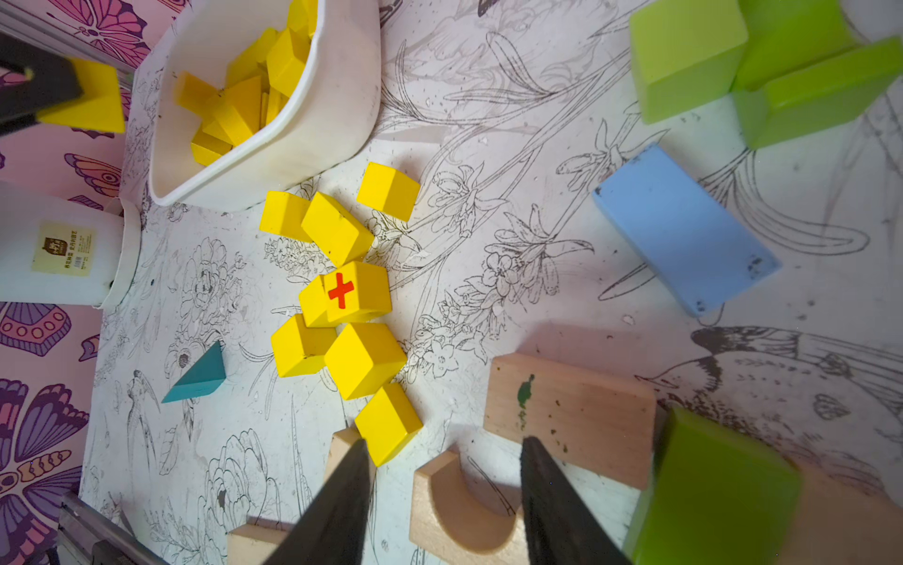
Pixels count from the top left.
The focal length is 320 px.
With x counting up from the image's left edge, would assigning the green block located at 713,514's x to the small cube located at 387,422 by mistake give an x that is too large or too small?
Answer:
Too large
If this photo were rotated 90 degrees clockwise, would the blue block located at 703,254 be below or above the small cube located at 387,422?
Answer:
Below
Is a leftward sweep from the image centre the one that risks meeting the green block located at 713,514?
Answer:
No
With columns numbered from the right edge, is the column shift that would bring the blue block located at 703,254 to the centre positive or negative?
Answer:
Positive
